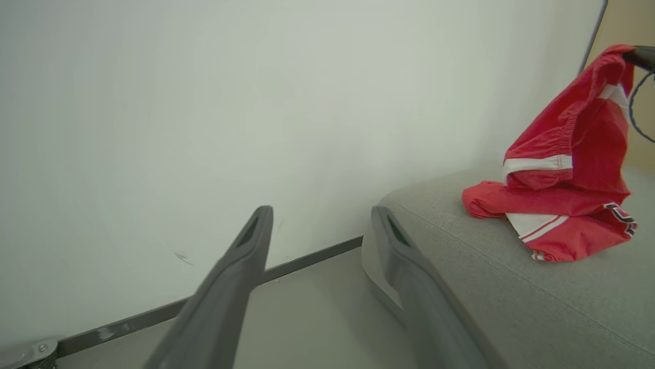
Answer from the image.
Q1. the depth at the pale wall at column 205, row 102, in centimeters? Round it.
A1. Roughly 52 centimeters from the viewpoint.

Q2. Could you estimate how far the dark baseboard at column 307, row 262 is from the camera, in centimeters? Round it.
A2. The depth is 88 centimeters.

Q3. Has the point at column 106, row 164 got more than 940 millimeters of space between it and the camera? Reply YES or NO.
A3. NO

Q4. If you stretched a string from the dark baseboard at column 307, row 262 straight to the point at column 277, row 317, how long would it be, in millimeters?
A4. 220 millimeters or so.

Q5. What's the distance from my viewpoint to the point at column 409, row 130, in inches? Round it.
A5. It's about 34 inches away.

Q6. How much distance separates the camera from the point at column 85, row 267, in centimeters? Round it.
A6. Estimated at 52 centimeters.

